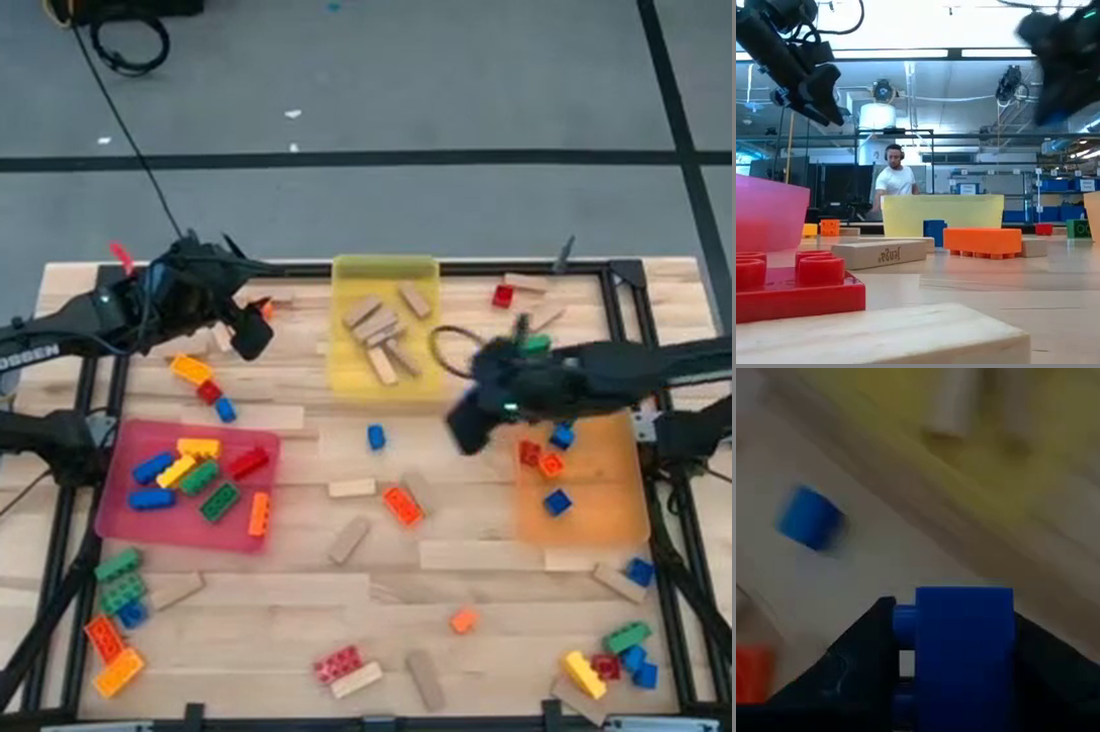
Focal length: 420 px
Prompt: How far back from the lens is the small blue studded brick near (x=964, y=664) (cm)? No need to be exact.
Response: About 8 cm.

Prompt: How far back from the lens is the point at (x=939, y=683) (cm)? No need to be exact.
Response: About 8 cm.

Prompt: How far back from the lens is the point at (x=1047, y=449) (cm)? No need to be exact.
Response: About 27 cm.

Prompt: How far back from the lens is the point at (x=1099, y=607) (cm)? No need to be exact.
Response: About 24 cm.

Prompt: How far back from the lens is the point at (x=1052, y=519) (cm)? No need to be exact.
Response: About 26 cm.

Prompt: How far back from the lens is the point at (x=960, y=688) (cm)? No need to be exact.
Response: About 8 cm.

